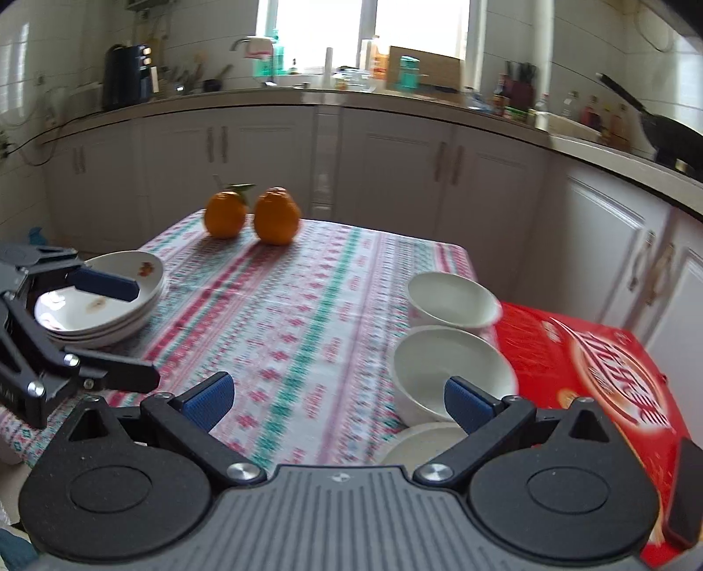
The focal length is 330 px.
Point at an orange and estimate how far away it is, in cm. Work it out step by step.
Pixel: (277, 213)
Edge pixels: (272, 244), (281, 188)
Size in the image = sqrt((281 - 272)**2 + (244 - 188)**2) = 57 px
Physical size ~ 9.2 cm
Depth = focal length * physical size / size in the image = 330 * 9.2 / 57 = 53.3 cm
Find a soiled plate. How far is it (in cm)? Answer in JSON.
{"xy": [71, 312], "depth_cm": 30.9}
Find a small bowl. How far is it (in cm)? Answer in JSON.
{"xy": [450, 300], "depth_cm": 38.1}
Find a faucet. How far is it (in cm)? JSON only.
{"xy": [242, 40], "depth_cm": 104.7}
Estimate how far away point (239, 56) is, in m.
1.25
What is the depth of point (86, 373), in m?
0.11
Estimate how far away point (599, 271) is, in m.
0.64
